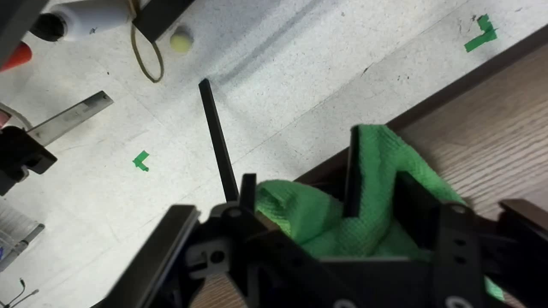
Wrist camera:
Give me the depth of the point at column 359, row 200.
6.1 inches
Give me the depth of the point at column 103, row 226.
49.3 inches
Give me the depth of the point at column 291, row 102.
35.9 inches
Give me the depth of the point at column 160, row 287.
3.2 inches
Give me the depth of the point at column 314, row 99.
35.5 inches
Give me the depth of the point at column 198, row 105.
37.2 inches
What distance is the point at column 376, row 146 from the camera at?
6.4 inches
